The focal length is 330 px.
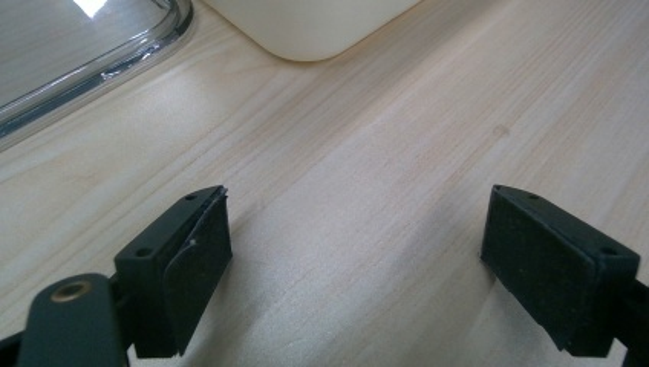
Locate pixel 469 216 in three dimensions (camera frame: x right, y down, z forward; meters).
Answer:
(0.047, 0.011, 0.108)

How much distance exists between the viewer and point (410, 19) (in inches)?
6.20

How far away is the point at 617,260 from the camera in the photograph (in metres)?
0.055

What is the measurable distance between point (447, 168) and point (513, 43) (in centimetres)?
8.0

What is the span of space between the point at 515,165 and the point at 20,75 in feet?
0.645

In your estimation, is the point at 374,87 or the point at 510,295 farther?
the point at 374,87

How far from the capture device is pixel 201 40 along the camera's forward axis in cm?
14.8

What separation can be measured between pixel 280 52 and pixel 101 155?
78 millimetres

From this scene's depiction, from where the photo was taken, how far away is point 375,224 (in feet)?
0.351

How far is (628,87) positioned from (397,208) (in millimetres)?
117

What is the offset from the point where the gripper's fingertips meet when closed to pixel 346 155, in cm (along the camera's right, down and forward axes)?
(-0.2, -1.8, 0.6)

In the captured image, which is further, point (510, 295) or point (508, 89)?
point (508, 89)

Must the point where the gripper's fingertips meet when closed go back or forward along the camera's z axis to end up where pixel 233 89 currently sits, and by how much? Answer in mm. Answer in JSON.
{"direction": "forward", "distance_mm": 21}

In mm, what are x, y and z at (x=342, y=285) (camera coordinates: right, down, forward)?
(5, 30, 97)

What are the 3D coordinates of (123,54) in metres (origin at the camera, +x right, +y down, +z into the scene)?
(-0.086, -0.055, 0.140)

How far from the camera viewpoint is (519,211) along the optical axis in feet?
0.242

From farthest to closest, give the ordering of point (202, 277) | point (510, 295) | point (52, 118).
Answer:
point (52, 118) > point (510, 295) > point (202, 277)

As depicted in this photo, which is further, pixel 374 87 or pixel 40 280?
pixel 374 87

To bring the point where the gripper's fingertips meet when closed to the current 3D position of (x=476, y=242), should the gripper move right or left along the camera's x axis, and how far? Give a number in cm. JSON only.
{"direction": "right", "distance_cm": 3.8}

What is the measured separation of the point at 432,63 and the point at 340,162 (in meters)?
0.065

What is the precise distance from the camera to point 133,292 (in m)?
0.058

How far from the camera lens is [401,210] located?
0.109m

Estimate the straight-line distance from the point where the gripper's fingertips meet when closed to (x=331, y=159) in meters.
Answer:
0.018

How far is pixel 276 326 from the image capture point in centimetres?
9.2

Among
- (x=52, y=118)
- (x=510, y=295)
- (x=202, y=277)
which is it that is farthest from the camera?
(x=52, y=118)

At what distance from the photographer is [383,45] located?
14.8cm

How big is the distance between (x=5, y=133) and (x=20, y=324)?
0.243 feet
